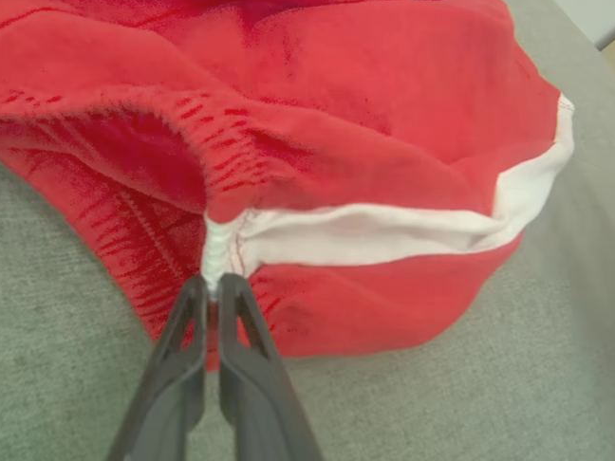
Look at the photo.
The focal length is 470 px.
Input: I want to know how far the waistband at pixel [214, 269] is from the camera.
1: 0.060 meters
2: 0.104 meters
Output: 2
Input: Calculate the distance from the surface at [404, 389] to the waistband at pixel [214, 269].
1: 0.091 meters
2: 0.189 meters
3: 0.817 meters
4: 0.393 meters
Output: 1
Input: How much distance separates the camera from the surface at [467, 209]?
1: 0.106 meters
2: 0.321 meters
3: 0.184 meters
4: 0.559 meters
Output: 3
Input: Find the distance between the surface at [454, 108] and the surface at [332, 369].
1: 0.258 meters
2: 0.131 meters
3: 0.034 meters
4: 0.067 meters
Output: 2
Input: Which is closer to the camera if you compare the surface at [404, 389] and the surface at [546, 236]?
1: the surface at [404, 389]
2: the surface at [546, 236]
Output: 1
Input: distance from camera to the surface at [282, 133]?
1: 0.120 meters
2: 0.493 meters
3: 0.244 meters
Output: 1
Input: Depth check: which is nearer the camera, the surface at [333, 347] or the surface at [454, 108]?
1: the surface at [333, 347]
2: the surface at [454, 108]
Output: 1
